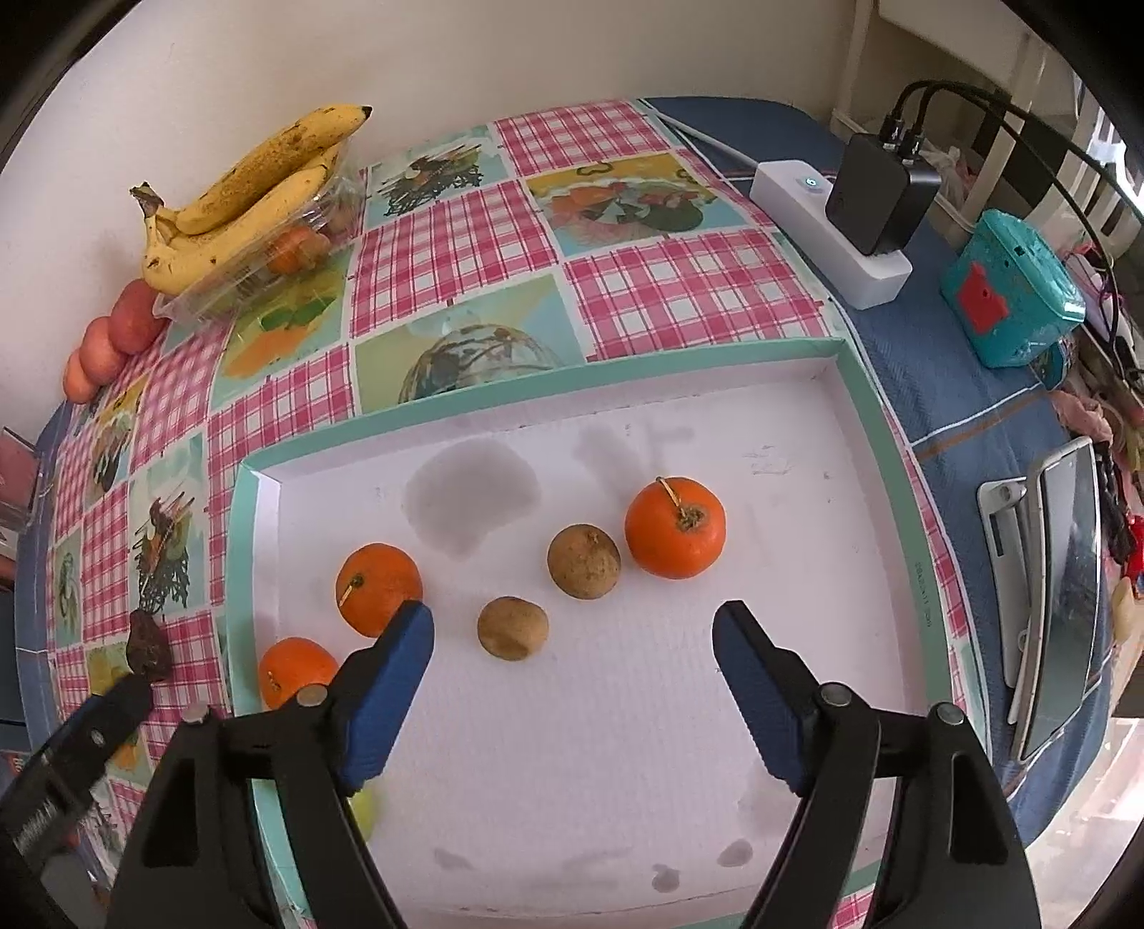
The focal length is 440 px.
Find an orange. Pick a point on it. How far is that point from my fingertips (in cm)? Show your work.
Where the fingertips would meet: at (573, 611), depth ~ 12.9 cm
Orange: at (673, 524), depth ~ 14.2 cm
Ahead = object depth - fingertip depth = 14.2 - 12.9 = 1.3 cm
Right of the fingertips ~ 3.3 cm
Down from the fingertips ~ -2.6 cm
Distance = sqrt(ahead**2 + right**2 + down**2) = sqrt(1.3**2 + 3.3**2 + (-2.6)**2) = 4.4 cm
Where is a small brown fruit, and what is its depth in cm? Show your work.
Position in the image: (581, 553)
Edge pixels: (583, 524), (583, 599)
Size in pixels = 599 - 524 = 75 px
Actual size ~ 2.7 cm
Depth = focal length * actual size / size in pixels = 440 * 2.7 / 75 = 15.8 cm
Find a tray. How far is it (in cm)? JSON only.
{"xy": [593, 779], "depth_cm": 14.4}
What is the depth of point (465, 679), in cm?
16.1
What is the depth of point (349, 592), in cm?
14.6
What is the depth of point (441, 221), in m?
0.25
